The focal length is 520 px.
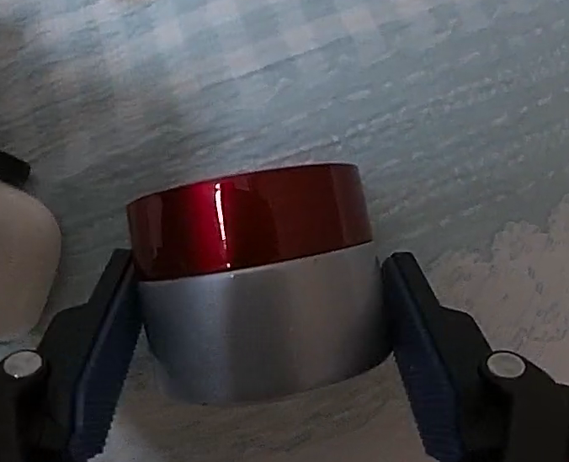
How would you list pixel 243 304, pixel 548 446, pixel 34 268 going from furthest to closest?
pixel 34 268 → pixel 243 304 → pixel 548 446

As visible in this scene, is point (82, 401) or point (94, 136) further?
point (94, 136)

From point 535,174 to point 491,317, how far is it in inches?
1.63

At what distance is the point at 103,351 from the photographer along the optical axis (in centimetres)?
8.6

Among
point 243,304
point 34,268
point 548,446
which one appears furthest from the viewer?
point 34,268

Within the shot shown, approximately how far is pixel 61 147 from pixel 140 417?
76 mm

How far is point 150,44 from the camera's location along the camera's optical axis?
5.19 inches

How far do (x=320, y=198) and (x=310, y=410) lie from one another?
2.52 inches

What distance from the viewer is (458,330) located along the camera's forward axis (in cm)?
9.0

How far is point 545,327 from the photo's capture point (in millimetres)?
133

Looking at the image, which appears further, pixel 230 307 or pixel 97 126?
pixel 97 126

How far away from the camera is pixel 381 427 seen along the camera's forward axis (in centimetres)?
13.2

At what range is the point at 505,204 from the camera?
134 millimetres

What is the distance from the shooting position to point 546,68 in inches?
5.32

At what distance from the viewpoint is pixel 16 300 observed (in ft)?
0.38

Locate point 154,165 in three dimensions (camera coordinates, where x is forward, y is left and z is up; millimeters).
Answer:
(131, 34, 17)

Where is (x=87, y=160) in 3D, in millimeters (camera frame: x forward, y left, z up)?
(130, 52, 18)

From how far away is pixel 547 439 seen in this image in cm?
6.3

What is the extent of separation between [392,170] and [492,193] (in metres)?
0.03

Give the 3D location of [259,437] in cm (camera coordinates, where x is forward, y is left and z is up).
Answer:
(13.1, 0.6, -5.5)

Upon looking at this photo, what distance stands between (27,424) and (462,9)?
0.15 metres

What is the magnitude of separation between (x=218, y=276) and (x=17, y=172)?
0.218ft

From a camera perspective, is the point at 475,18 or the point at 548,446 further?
the point at 475,18
